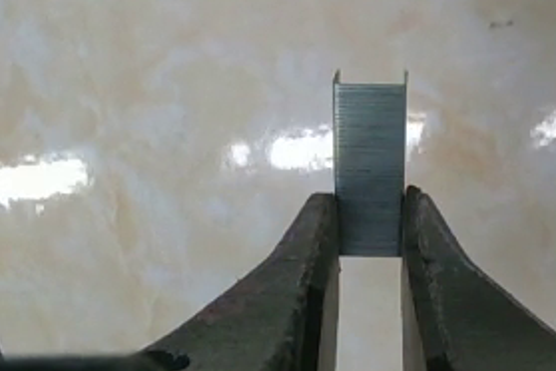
Let me know the depth of the short grey staple strip. Answer in centimeters.
Answer: 14
